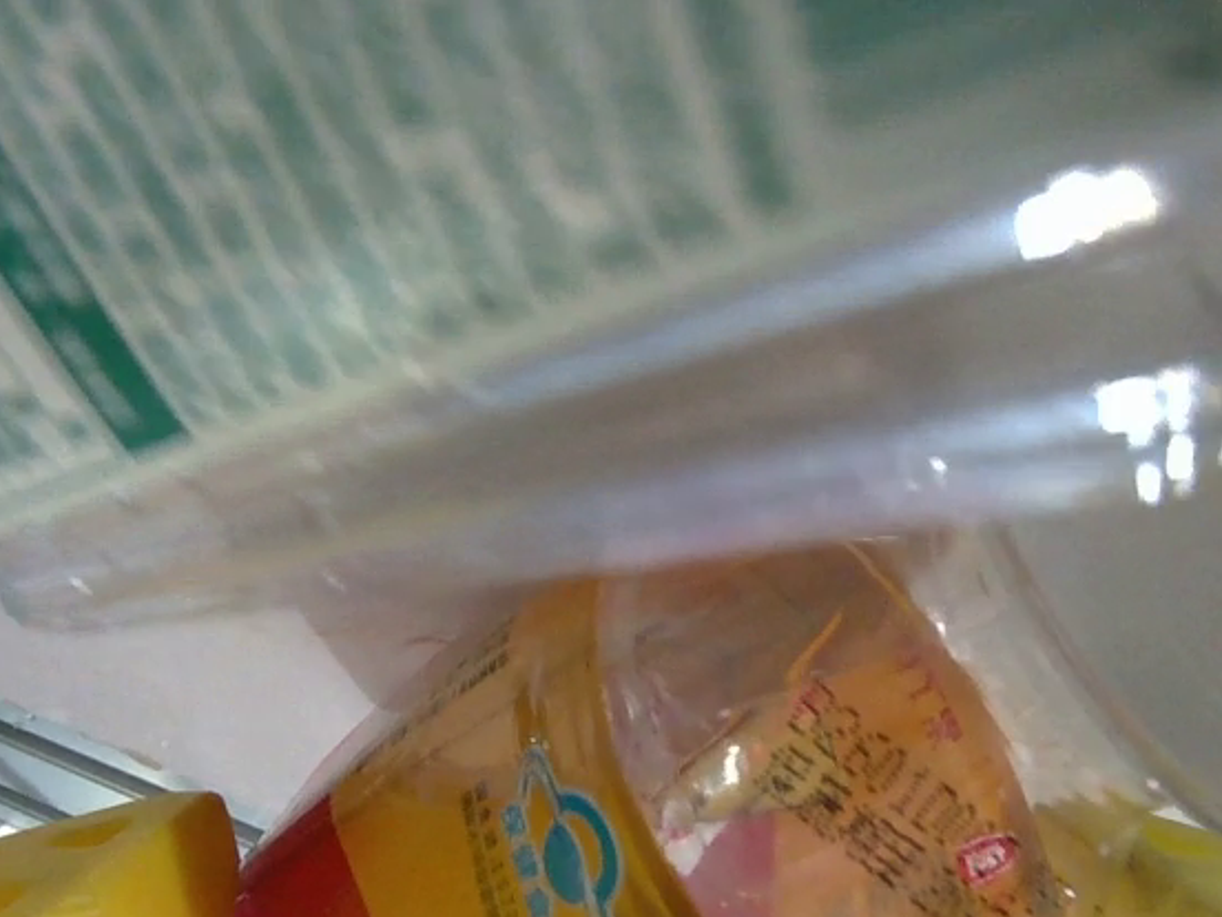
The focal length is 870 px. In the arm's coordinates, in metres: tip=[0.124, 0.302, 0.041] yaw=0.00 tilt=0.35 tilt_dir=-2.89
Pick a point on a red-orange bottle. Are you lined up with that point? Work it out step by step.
Red-orange bottle: at (694, 836)
Going straight down, the gripper lands at: (632, 838)
Offset right in the picture ≈ 0.009 m
Offset up in the picture ≈ 0.016 m
Picture right, in the arm's axes = (cos(yaw), sin(yaw)) = (cos(0.00), sin(0.00)) = (1.000, 0.000)
Picture up, in the arm's axes = (-sin(yaw), cos(yaw)) = (0.000, 1.000)
Move = offset right × picture right + offset up × picture up = 0.009 × (1.000, 0.000) + 0.016 × (0.000, 1.000) = (0.009, 0.016) m
Goal = tip + move = (0.124, 0.302) + (0.009, 0.016) = (0.133, 0.318) m
Length of the move = √(0.009² + 0.016²) = 0.018 m
Lined up (within 0.02 m)? 0.018 < 0.02, so yes
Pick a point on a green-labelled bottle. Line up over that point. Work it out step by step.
Green-labelled bottle: at (468, 238)
Going straight down, the gripper lands at: (632, 838)
Offset right in the picture ≈ -0.027 m
Offset up in the picture ≈ 0.056 m
Picture right, in the arm's axes = (cos(yaw), sin(yaw)) = (cos(0.00), sin(0.00)) = (1.000, 0.000)
Picture up, in the arm's axes = (-sin(yaw), cos(yaw)) = (0.000, 1.000)
Move = offset right × picture right + offset up × picture up = -0.027 × (1.000, 0.000) + 0.056 × (0.000, 1.000) = (-0.027, 0.056) m
Goal = tip + move = (0.124, 0.302) + (-0.027, 0.056) = (0.097, 0.358) m
Length of the move = √((-0.027)² + 0.056²) = 0.062 m
Already lined up (within 0.02 m)? 0.062 ≥ 0.02, so no
